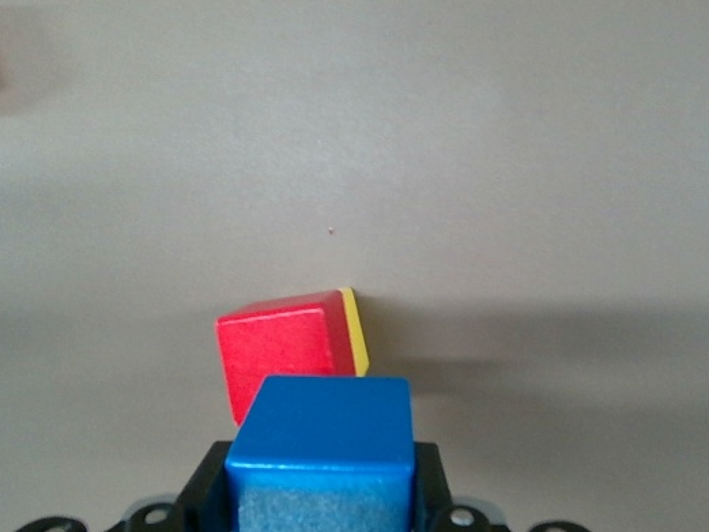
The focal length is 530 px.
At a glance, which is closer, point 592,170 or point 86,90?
point 592,170

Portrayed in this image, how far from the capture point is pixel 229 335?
8.69 inches

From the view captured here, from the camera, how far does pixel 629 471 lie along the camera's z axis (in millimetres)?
299

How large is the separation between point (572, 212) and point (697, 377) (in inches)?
4.61

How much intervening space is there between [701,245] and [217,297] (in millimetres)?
280

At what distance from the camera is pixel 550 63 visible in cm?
28.7

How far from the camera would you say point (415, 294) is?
0.308 m

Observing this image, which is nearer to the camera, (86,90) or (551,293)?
(551,293)

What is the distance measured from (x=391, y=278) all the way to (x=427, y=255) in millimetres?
25

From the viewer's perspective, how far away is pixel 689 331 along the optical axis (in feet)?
0.944

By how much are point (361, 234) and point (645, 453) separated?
0.208m

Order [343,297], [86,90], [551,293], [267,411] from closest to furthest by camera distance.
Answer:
[267,411] < [343,297] < [551,293] < [86,90]

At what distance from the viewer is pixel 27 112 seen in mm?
334

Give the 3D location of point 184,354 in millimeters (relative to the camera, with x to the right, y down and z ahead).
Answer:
(-107, 56, 332)

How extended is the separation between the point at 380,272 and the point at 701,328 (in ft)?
0.597

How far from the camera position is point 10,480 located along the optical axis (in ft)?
1.176

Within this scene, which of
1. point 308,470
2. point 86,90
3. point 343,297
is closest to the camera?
point 308,470

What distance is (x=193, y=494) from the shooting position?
126 mm

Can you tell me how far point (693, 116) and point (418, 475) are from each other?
0.845ft

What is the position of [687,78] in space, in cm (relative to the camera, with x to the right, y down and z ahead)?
(17.7, -10.0, 27.8)

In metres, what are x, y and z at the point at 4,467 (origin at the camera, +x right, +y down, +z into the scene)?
(-0.240, 0.138, 0.358)

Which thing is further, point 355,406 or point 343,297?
point 343,297

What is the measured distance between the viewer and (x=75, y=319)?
0.341 metres
